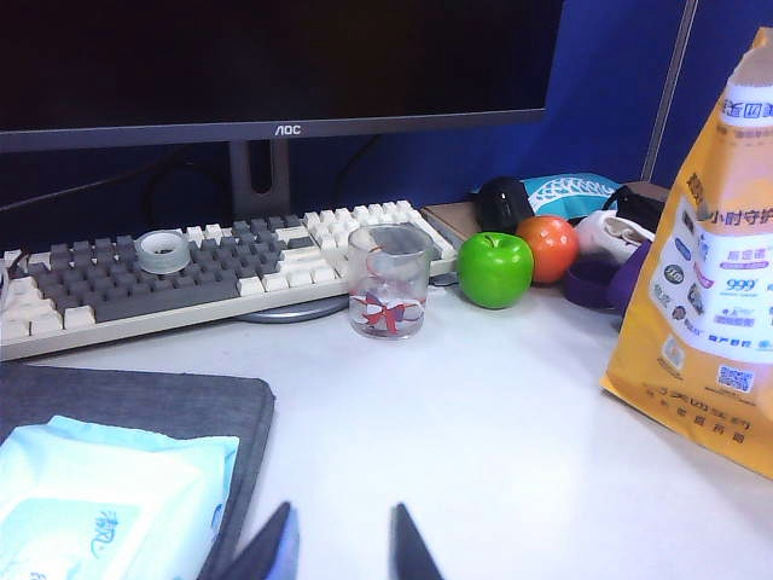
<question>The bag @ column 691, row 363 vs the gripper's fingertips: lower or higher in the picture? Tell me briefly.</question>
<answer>In the picture, the bag @ column 691, row 363 appears higher than the gripper's fingertips.</answer>
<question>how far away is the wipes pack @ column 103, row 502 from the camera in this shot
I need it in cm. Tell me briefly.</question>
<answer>Roughly 25.8 cm.</answer>
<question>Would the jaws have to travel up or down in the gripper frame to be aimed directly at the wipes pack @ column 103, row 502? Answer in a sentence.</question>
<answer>Move down.</answer>
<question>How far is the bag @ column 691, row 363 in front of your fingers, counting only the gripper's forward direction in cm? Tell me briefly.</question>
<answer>24.4 cm along the approach axis.</answer>
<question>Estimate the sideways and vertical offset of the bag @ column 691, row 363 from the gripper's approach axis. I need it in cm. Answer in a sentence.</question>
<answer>Go 20.8 cm right and 14.6 cm down.</answer>
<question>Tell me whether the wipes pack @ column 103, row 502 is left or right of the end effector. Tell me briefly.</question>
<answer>Should be left.</answer>
